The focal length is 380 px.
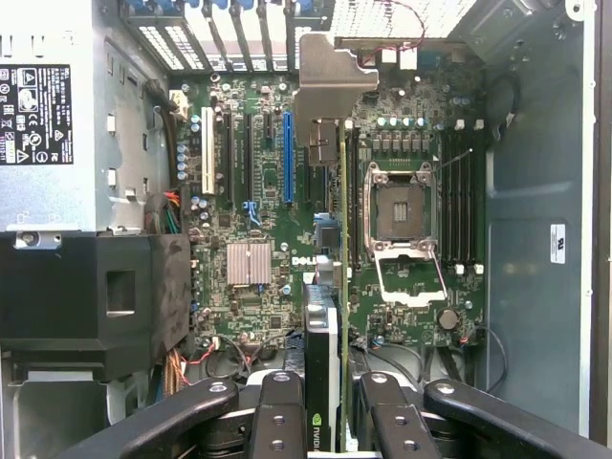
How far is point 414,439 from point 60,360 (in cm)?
25.9

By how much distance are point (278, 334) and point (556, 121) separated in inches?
12.27

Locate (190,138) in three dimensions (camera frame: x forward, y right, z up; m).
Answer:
(0.386, -0.117, 0.098)

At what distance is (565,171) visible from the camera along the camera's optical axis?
278mm

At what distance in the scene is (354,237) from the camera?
0.391 meters

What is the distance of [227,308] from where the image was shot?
39.2 cm

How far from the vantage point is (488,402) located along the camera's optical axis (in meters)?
0.093

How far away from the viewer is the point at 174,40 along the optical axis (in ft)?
1.028

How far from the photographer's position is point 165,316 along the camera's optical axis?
0.303 meters

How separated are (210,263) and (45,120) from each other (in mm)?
195

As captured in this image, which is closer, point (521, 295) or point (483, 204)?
point (521, 295)

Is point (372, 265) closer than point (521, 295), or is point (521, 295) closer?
point (521, 295)

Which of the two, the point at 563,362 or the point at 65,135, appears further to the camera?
the point at 563,362

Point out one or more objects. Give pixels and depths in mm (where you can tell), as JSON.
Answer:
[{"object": "gpu", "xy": [332, 316]}, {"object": "open CPU socket", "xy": [401, 209], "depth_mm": 393}, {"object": "silver heatsink", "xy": [249, 263], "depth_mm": 387}]

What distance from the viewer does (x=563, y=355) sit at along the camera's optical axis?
277 mm

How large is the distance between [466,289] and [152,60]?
1.257ft

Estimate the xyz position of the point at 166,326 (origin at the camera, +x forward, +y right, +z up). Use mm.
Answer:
(307, -113, -76)

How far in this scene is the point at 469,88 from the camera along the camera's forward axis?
1.287ft
